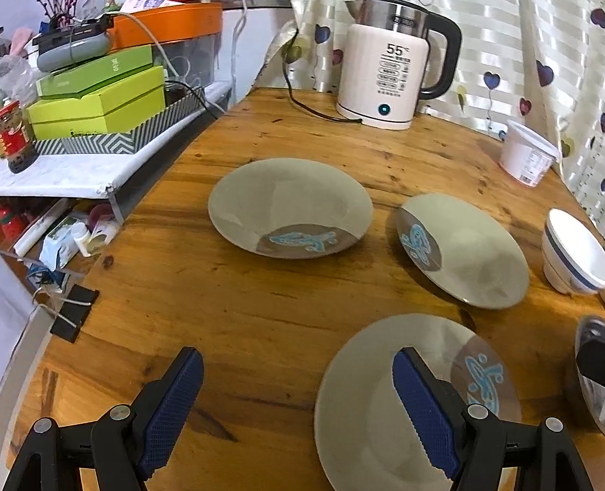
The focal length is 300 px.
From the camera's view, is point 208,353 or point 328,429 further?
point 208,353

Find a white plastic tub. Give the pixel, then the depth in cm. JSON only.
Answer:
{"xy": [526, 153], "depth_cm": 38.1}

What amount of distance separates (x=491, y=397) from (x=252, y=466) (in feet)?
0.54

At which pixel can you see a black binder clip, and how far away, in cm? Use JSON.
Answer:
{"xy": [74, 305], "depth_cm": 18.6}

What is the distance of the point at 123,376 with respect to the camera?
158 mm

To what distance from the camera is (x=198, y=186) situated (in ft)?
1.00

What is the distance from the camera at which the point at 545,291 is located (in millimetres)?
243

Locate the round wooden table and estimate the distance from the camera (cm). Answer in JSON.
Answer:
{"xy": [250, 297], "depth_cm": 21.3}

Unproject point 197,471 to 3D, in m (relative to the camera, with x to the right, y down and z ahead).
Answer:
(-0.060, 0.127, 0.124)

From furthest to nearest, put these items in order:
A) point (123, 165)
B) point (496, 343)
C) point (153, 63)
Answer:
1. point (153, 63)
2. point (123, 165)
3. point (496, 343)

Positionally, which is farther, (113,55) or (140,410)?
(113,55)

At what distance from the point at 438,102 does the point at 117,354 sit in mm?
722

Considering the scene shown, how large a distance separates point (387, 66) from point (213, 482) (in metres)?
0.54

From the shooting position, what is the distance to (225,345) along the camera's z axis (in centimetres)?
18.4

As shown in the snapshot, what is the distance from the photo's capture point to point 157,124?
0.40m

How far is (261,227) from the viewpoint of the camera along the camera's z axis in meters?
0.25

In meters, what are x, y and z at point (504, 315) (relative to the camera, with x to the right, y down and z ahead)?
(0.184, 0.059, 0.217)

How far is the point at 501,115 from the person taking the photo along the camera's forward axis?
1.892ft

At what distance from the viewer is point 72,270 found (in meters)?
0.53

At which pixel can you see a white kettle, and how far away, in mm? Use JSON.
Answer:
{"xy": [389, 76], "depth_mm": 408}

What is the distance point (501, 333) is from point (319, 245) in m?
0.18
